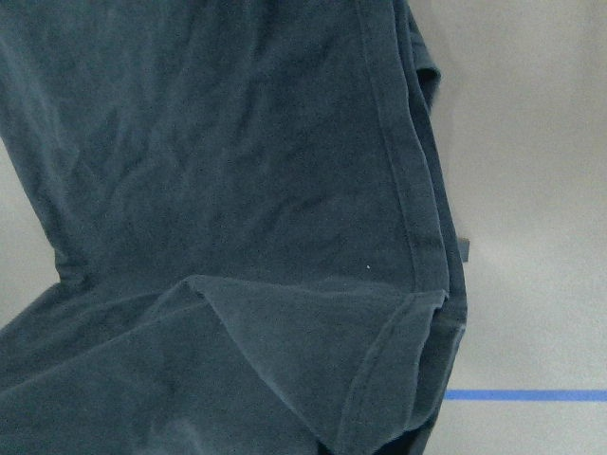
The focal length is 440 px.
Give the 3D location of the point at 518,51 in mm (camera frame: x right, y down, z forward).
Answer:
(119, -97, 244)

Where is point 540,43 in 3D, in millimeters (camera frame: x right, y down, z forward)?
(129, -100, 240)

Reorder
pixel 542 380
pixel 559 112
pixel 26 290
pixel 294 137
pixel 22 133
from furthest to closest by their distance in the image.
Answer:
pixel 26 290 → pixel 22 133 → pixel 542 380 → pixel 294 137 → pixel 559 112

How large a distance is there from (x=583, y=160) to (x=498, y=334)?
132mm

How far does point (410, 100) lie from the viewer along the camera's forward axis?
26.4 centimetres

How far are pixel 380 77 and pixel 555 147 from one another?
0.111 meters

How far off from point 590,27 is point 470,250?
0.143m

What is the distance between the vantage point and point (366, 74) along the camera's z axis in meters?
0.267

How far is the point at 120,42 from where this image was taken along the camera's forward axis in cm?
31.4

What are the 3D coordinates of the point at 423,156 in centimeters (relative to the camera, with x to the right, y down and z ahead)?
(7.4, -4.3, 27.2)

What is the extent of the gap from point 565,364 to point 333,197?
0.664ft

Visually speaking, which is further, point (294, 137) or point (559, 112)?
point (294, 137)

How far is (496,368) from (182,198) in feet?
0.878

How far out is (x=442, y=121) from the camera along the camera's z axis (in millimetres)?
269

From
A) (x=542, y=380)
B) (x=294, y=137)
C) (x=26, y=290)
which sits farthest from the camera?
(x=26, y=290)

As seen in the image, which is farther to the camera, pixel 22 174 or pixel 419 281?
pixel 22 174

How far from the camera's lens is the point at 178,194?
33.6 cm

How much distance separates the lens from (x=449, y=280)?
278 millimetres

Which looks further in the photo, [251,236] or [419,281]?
[251,236]

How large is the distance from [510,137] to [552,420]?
219 mm

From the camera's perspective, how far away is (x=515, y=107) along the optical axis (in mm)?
256

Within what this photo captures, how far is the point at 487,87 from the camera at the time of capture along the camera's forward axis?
0.838 feet

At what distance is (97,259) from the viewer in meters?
0.376
